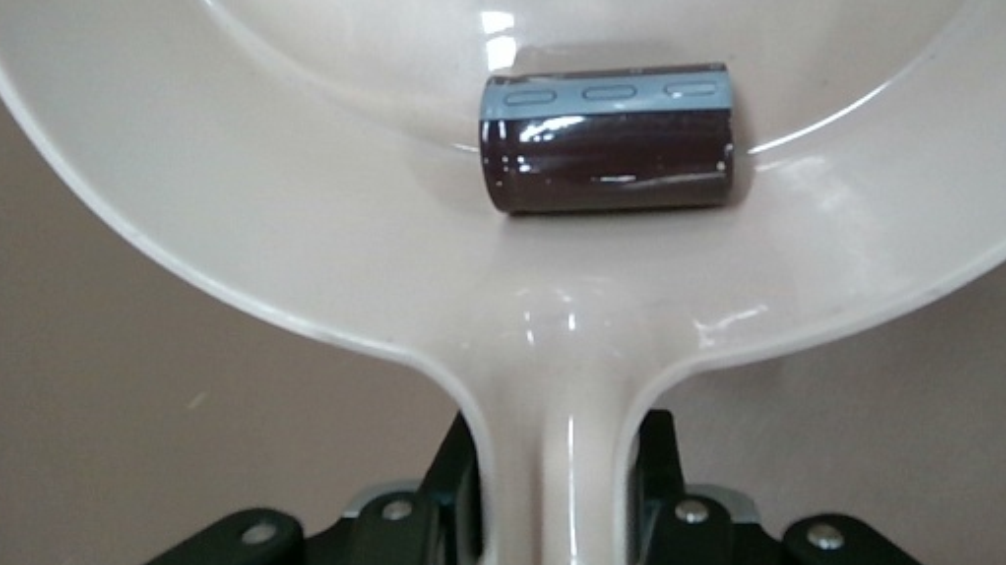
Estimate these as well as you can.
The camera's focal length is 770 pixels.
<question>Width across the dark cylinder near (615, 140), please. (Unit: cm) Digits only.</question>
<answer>3.0</answer>
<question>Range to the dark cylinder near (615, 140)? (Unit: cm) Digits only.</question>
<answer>16.5</answer>
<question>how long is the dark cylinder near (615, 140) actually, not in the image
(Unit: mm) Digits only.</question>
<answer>52</answer>
